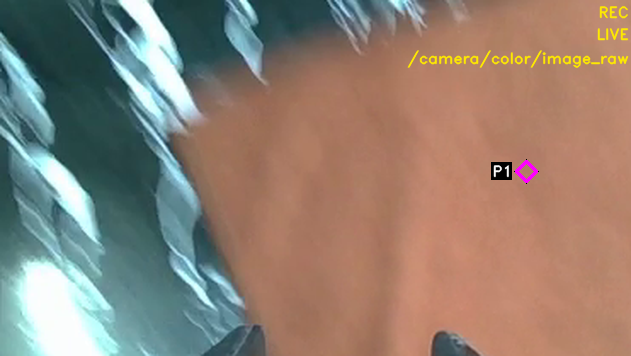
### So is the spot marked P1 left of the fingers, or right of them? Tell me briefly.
Horizontally, the spot marked P1 is offset from the gripper to the right.

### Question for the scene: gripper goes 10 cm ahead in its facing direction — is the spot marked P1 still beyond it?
Yep

